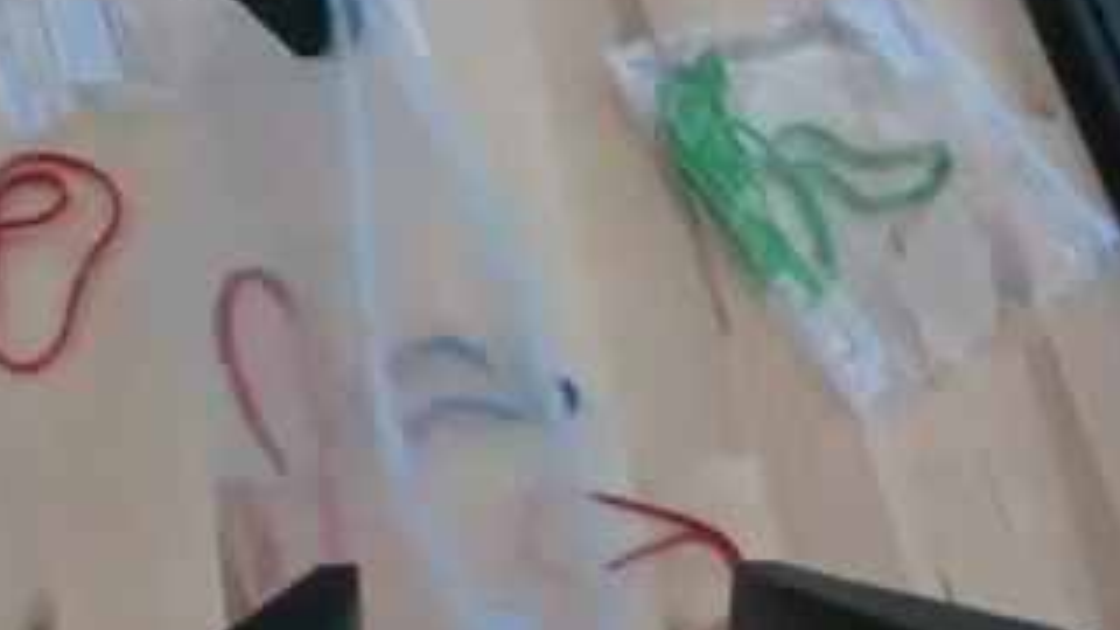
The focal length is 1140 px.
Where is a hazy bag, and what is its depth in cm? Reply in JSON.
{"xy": [894, 208], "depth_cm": 42.9}
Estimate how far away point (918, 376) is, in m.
0.40
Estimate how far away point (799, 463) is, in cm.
37.8
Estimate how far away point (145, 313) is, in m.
0.36
